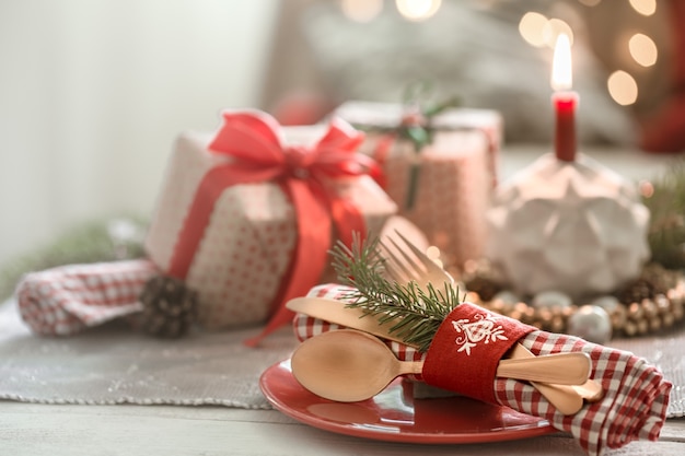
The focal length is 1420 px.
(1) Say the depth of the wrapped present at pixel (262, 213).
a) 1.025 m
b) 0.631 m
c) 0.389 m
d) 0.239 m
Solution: a
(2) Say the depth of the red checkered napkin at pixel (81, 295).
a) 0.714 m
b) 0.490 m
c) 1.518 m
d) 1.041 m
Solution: d
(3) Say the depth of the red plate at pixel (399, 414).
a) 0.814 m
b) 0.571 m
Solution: a
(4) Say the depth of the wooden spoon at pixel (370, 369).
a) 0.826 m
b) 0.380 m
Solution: a
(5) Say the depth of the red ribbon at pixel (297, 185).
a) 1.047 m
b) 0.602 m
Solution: a
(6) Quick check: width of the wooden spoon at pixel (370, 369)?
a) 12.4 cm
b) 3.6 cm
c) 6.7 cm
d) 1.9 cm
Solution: b
